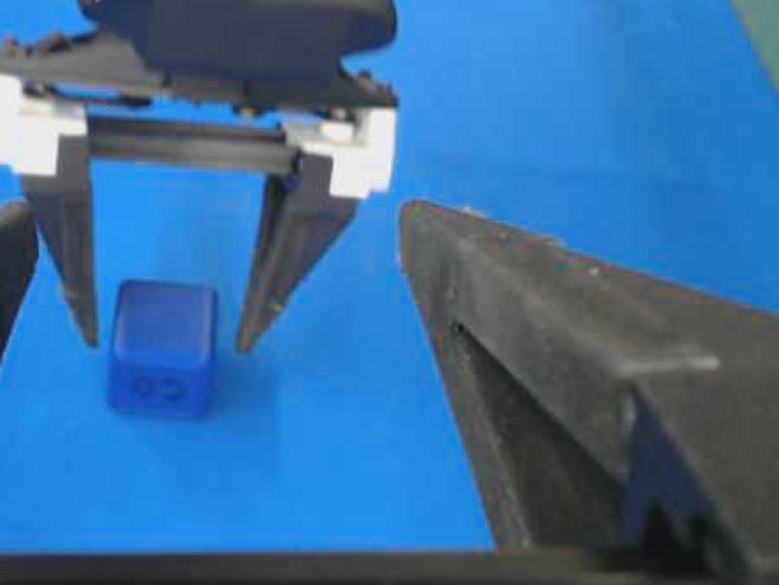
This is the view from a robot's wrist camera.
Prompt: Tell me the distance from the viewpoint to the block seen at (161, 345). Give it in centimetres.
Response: 43.6 cm

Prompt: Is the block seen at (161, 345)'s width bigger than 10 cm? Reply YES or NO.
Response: NO

